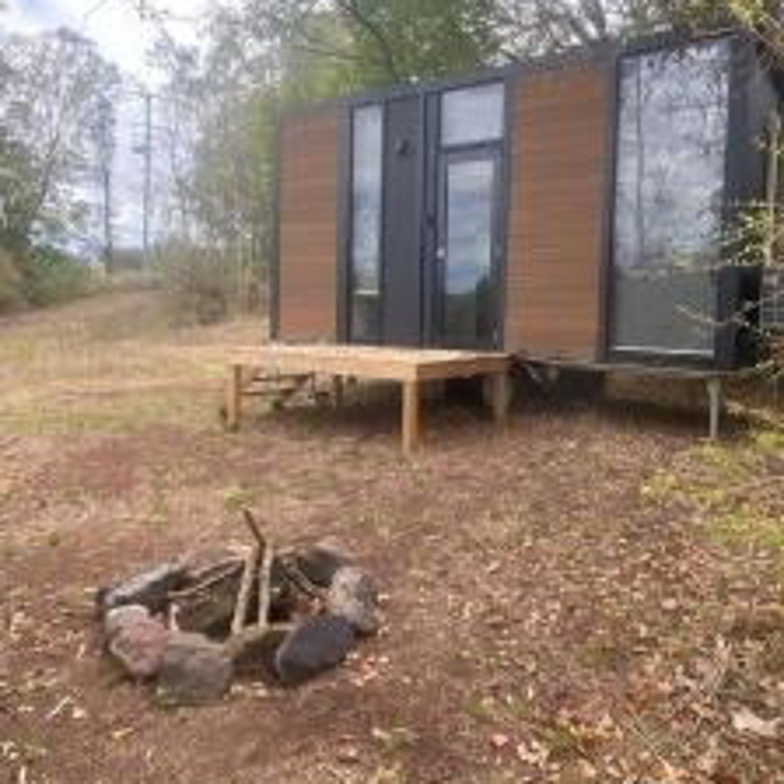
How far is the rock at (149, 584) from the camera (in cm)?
339.0
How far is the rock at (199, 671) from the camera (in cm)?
288.3
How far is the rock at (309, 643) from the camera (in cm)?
297.9
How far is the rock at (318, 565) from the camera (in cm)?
364.5
